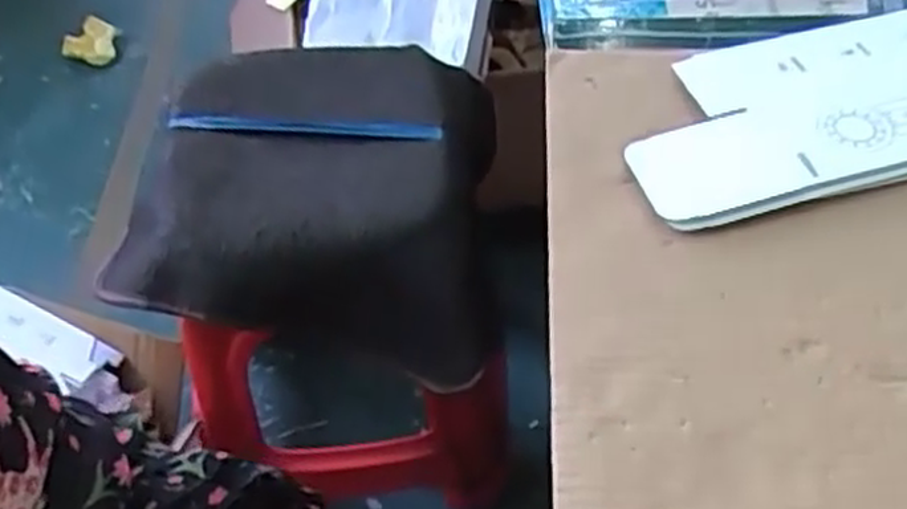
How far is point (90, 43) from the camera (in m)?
1.73
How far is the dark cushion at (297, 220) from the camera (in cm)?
95.1
